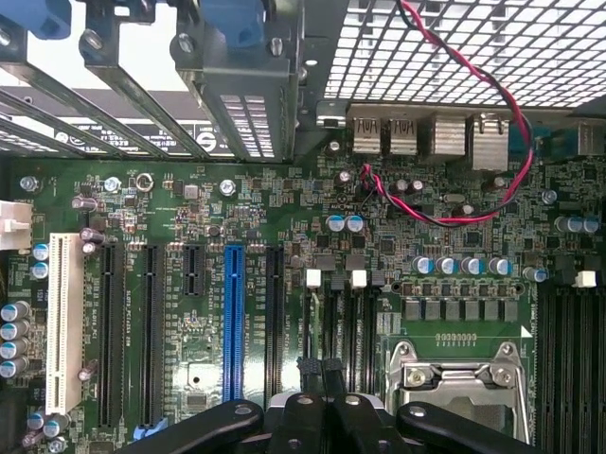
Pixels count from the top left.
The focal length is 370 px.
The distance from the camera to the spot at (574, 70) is 12.6 cm.
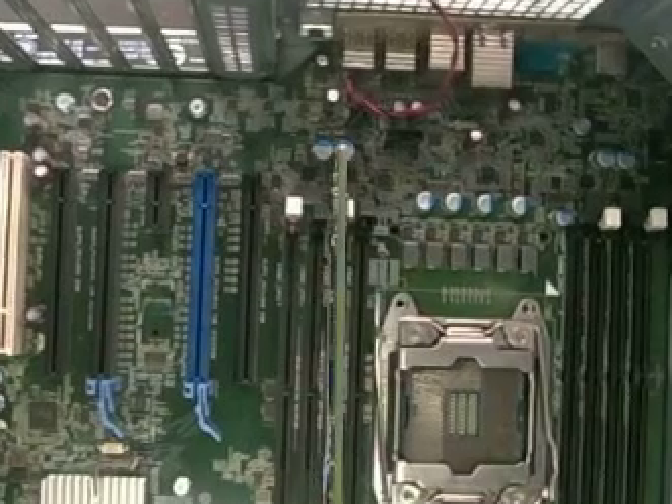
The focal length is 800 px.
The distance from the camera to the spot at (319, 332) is 34.8 cm.
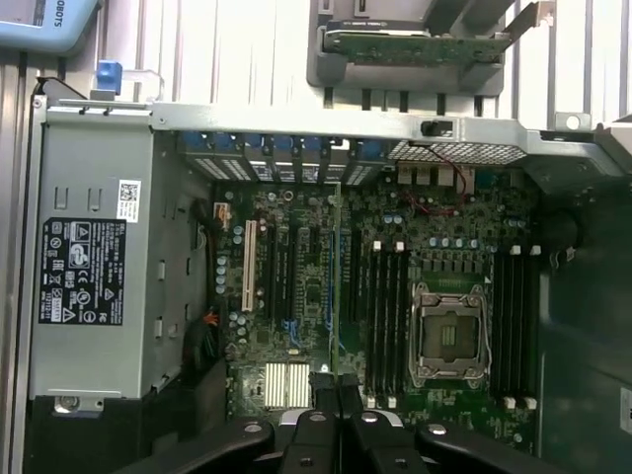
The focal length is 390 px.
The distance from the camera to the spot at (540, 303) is 38.5 cm.
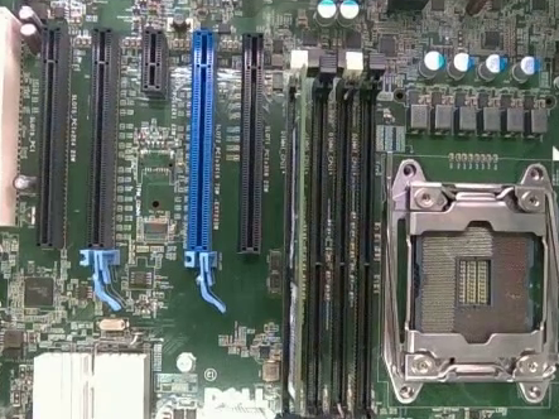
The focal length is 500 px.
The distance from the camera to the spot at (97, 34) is 20.6 cm.
